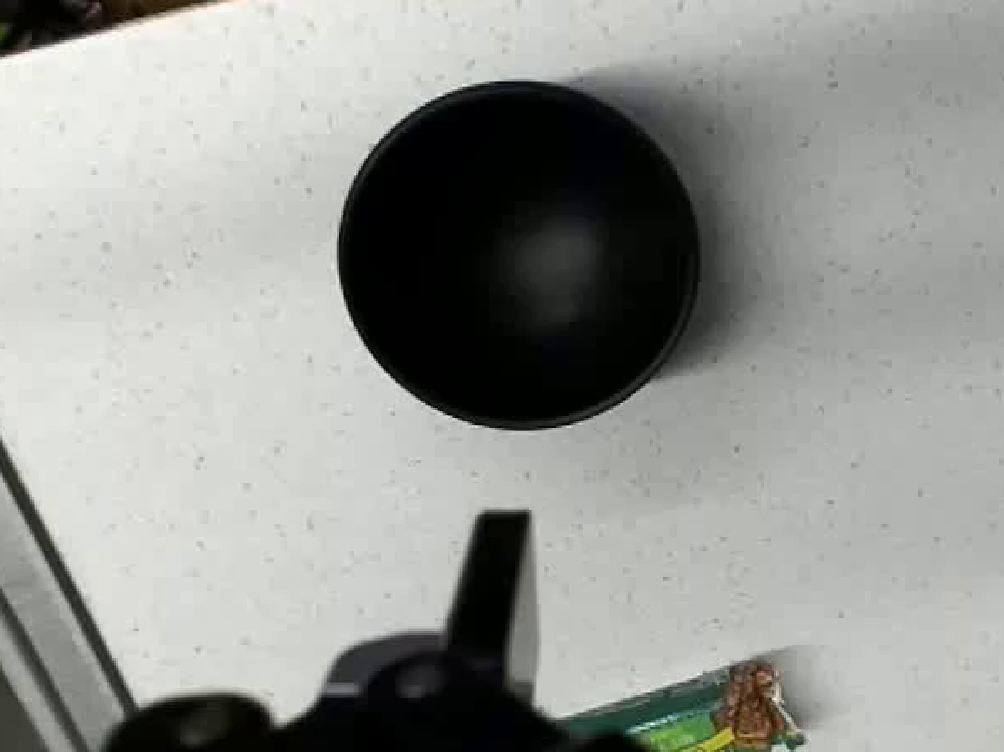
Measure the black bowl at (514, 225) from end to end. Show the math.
Actual size ≈ 12.0 cm
Endpoints: (339, 255), (699, 255)
Size in pixels = 699 − 339 = 360 px
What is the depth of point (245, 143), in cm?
45.3
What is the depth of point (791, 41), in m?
0.45
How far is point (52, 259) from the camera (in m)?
0.47
